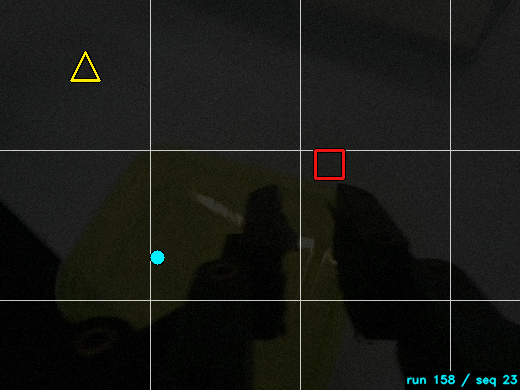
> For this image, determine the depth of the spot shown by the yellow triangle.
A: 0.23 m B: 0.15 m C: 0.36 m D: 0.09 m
C
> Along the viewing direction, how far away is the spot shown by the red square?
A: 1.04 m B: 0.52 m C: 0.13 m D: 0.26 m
D
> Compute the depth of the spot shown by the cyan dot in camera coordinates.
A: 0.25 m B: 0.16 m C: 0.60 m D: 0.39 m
A
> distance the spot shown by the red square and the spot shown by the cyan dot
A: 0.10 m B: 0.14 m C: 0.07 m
B
